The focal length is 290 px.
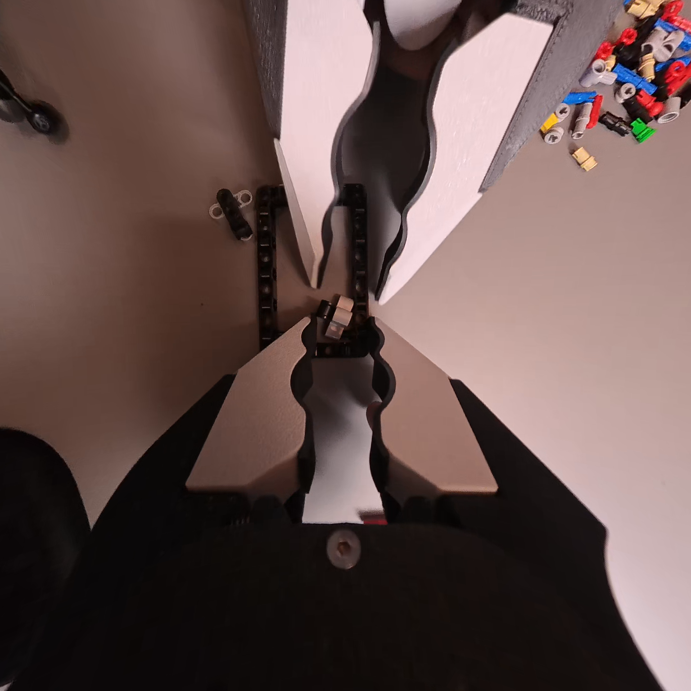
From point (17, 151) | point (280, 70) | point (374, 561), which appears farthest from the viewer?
point (17, 151)

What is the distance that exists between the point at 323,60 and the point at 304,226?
5.0 centimetres

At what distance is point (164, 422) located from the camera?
15.7 centimetres

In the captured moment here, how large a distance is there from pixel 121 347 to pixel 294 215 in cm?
11.9

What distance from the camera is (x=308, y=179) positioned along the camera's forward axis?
0.106 m

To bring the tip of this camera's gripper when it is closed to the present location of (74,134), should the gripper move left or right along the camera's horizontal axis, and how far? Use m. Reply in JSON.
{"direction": "left", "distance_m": 0.144}

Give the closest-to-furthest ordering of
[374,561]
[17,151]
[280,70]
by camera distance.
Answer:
[374,561] < [280,70] < [17,151]

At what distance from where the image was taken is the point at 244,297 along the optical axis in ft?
0.512

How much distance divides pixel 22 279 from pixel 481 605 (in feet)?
0.769

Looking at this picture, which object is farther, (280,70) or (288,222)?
(288,222)

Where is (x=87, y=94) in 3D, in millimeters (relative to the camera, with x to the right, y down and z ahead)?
(-136, -132, 153)

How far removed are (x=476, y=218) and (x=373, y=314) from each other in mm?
75

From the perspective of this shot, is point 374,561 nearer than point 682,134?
Yes

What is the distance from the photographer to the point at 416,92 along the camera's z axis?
0.154 m

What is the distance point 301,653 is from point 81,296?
191mm

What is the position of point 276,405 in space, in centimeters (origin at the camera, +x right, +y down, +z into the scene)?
(-2.0, 1.7, 8.3)

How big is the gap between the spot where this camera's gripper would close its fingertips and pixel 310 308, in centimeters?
2.0

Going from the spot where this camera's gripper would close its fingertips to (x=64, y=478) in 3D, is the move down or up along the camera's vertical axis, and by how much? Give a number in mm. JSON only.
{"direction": "down", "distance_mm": 84}

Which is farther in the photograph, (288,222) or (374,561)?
(288,222)

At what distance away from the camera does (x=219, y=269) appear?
156 mm

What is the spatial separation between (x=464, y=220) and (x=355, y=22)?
0.330 ft

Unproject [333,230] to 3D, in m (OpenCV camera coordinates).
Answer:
(-0.006, -0.062, 0.155)

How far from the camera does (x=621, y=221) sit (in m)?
0.156

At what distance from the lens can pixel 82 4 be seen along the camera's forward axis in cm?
15.2

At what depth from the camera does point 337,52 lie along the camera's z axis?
0.271ft

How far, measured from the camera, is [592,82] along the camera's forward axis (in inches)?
5.93

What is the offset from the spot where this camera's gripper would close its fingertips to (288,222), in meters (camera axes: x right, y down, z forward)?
(-0.031, -0.051, 0.003)
